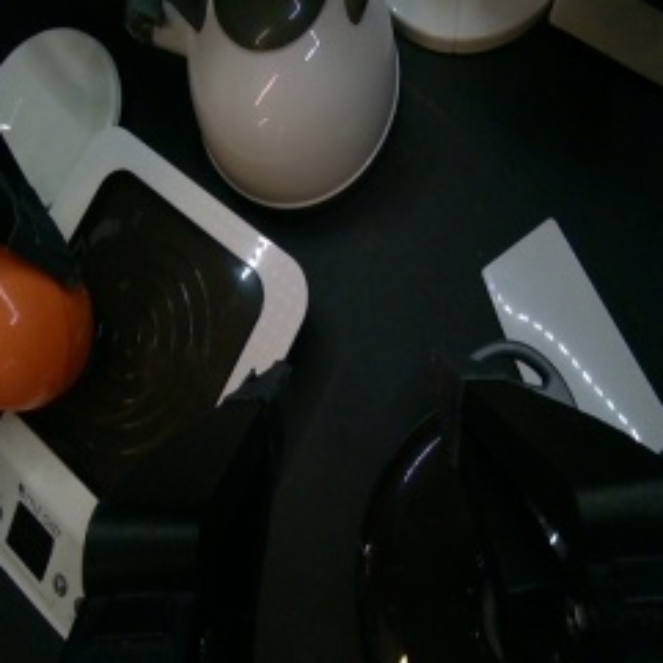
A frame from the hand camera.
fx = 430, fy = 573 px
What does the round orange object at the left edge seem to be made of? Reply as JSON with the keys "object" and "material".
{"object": "round orange object", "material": "smooth, glossy material, possibly plastic or glazed ceramic"}
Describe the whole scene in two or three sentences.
Several kitchen-type items sit on a dark surface in dim light, including a pale kettle-like vessel at the top and a flat device with a white frame and dark panel on the left. A round orange object is at the left edge, a flat white piece lies on the right, and a shiny dark round object is at the lower right. Two black gripper fingers reach in from the bottom.
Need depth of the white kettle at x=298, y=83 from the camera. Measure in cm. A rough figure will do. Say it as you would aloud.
twenty-one centimetres
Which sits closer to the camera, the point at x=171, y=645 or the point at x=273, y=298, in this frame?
the point at x=171, y=645
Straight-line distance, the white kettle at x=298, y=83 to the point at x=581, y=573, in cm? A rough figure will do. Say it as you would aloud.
nineteen centimetres
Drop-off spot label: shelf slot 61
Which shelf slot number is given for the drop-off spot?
The drop-off spot is shelf slot 61.
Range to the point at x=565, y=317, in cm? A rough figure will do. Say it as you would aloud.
twenty-four centimetres
